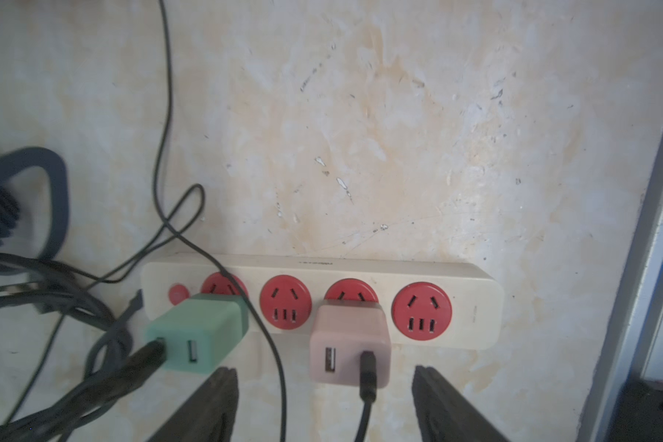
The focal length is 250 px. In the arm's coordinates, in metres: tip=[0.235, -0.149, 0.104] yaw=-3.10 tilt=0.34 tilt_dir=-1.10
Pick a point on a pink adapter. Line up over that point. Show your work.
Pink adapter: at (350, 329)
Spot straight below the gripper: (325, 334)
Gap right in the image ≈ 0.012 m
Gap up in the image ≈ 0.001 m
Image right, in the arm's axes = (cos(yaw), sin(yaw)) = (cos(-3.10), sin(-3.10)) = (-0.999, -0.042)
Image up, in the arm's axes = (-sin(yaw), cos(yaw)) = (0.042, -0.999)
Move = gap right · image right + gap up · image up = 0.012 · (-0.999, -0.042) + 0.001 · (0.042, -0.999) = (-0.012, -0.002) m
Goal = tip + move = (0.235, -0.149) + (-0.012, -0.002) = (0.223, -0.151) m
Length of the move = √((-0.012)² + (-0.002)²) = 0.012 m
Lined up before the move (within 0.02 m)? 0.012 < 0.02, so yes
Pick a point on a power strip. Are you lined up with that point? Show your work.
Power strip: at (175, 277)
Spot straight below the gripper: (325, 334)
Gap right in the image ≈ -0.113 m
Gap up in the image ≈ 0.010 m
Image right, in the arm's axes = (cos(yaw), sin(yaw)) = (cos(-3.10), sin(-3.10)) = (-0.999, -0.042)
Image up, in the arm's axes = (-sin(yaw), cos(yaw)) = (0.042, -0.999)
Move = gap right · image right + gap up · image up = -0.113 · (-0.999, -0.042) + 0.010 · (0.042, -0.999) = (0.113, -0.005) m
Goal = tip + move = (0.235, -0.149) + (0.113, -0.005) = (0.348, -0.154) m
Length of the move = √(0.113² + (-0.005)²) = 0.113 m
Lined up (within 0.02 m)? 0.113 ≥ 0.02, so no
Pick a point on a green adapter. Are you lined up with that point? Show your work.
Green adapter: at (202, 327)
Spot straight below the gripper: (325, 334)
Gap right in the image ≈ -0.063 m
Gap up in the image ≈ 0.002 m
Image right, in the arm's axes = (cos(yaw), sin(yaw)) = (cos(-3.10), sin(-3.10)) = (-0.999, -0.042)
Image up, in the arm's axes = (-sin(yaw), cos(yaw)) = (0.042, -0.999)
Move = gap right · image right + gap up · image up = -0.063 · (-0.999, -0.042) + 0.002 · (0.042, -0.999) = (0.063, 0.001) m
Goal = tip + move = (0.235, -0.149) + (0.063, 0.001) = (0.298, -0.148) m
Length of the move = √(0.063² + 0.001²) = 0.063 m
Lined up (within 0.02 m)? 0.063 ≥ 0.02, so no
